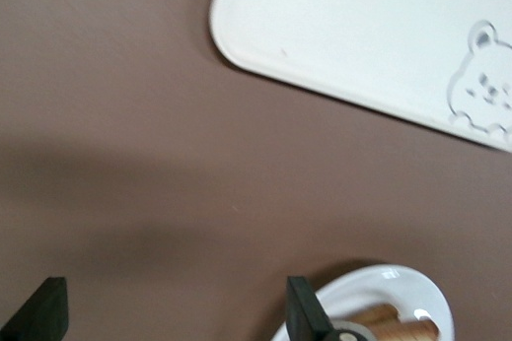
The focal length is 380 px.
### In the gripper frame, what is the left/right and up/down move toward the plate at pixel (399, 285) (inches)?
In the gripper frame, pointing the fingers straight at the plate at pixel (399, 285) calls for a shift of 7.4 inches right and 3.3 inches down.

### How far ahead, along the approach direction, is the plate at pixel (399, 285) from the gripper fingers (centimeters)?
The approach-axis offset between the TCP and the plate at pixel (399, 285) is 17.3 centimeters.

